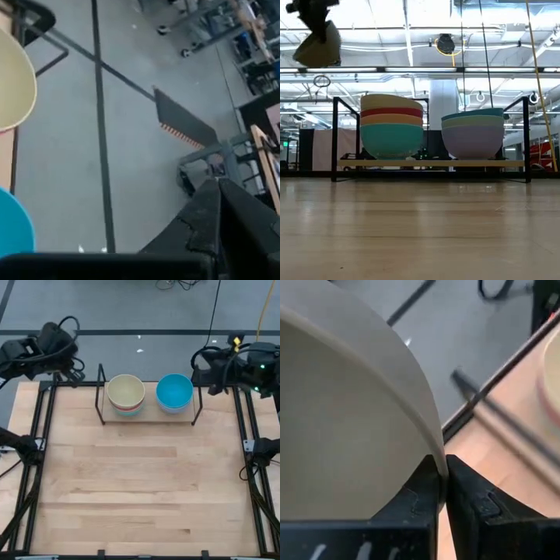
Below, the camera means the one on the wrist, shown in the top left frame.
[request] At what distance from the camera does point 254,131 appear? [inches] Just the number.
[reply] 96.4
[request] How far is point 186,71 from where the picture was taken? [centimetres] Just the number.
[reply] 389.8
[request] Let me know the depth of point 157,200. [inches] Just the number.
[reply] 92.9
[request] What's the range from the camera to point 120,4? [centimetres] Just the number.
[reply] 310.0
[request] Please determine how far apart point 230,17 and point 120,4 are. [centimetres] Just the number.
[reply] 206.1
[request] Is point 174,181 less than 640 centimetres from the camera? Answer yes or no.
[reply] yes
